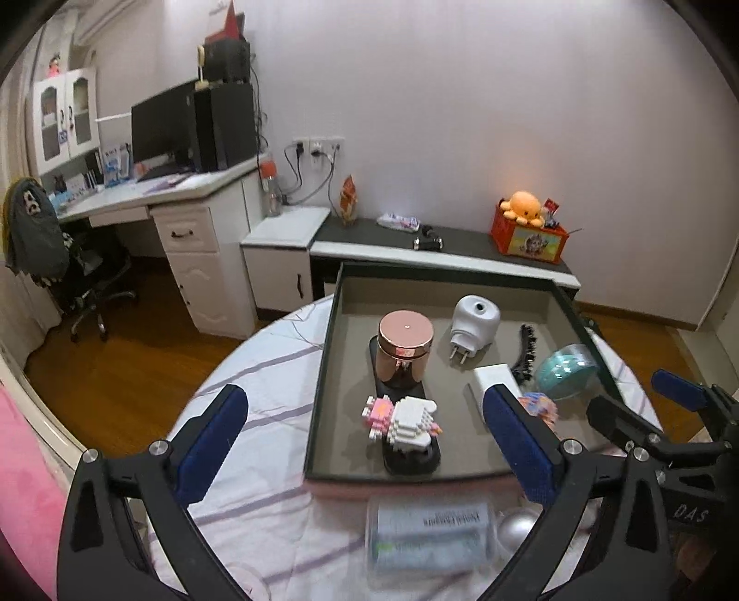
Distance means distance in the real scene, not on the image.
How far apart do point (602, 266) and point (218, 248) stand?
2026 mm

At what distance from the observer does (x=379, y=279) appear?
333mm

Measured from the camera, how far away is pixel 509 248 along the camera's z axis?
1.12 meters

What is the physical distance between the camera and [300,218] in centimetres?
124.4

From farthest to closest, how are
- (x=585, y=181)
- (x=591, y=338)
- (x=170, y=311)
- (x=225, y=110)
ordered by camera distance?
(x=170, y=311) > (x=585, y=181) > (x=225, y=110) > (x=591, y=338)

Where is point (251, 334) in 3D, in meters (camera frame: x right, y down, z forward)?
(-0.532, 0.142, 1.286)

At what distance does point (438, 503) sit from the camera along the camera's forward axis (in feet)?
0.50

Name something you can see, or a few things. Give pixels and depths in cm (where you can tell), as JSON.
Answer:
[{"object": "teal round case", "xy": [566, 372], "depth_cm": 21.5}, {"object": "white plug adapter", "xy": [473, 323], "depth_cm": 26.8}, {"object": "dark tray", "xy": [323, 393]}, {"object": "white box", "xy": [493, 379]}, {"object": "black hair clip", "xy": [525, 353], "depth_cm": 27.5}, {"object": "rose-gold jar", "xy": [404, 353], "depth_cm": 21.7}]

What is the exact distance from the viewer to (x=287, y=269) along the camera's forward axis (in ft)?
3.76

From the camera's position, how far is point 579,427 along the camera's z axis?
21.0 centimetres

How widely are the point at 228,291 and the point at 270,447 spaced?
39.26 inches

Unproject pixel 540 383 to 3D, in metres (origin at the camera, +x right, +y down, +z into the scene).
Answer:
(0.172, 0.077, 0.229)

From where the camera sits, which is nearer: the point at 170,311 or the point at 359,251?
the point at 359,251

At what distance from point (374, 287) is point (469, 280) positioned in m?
0.12

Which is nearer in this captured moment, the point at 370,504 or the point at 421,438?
the point at 370,504

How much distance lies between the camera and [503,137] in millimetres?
1006

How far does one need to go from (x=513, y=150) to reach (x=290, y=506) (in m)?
1.43

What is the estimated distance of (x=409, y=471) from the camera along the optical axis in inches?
7.37
